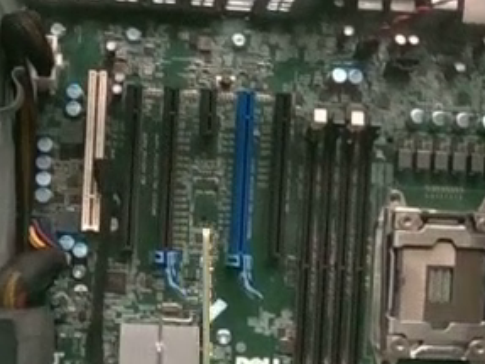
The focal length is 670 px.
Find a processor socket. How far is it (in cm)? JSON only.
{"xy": [440, 261], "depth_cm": 37.5}
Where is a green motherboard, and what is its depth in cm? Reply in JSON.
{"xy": [376, 129], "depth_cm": 35.6}
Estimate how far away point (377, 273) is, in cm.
37.6
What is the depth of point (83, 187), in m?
0.370
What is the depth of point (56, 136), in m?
0.369
